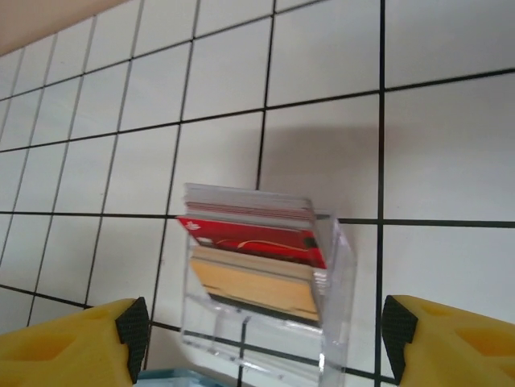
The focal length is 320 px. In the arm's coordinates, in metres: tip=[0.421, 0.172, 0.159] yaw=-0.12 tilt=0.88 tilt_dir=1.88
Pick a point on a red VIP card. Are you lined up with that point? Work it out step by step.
Red VIP card: at (270, 242)
Where the gripper would land if lowered vertically: (360, 304)
Error right in the image ≈ -0.032 m
Error up in the image ≈ 0.034 m
Image right, in the arm's axes = (cos(yaw), sin(yaw)) = (cos(-0.12), sin(-0.12)) = (0.993, -0.120)
Image up, in the arm's axes = (-sin(yaw), cos(yaw)) = (0.120, 0.993)
Move = error right × image right + error up × image up = -0.032 × (0.993, -0.120) + 0.034 × (0.120, 0.993) = (-0.028, 0.038) m
Goal = tip + move = (0.421, 0.172) + (-0.028, 0.038) = (0.393, 0.210) m
Distance to move = √((-0.028)² + 0.038²) = 0.047 m
Lined up (within 0.02 m)? 0.047 ≥ 0.02, so no
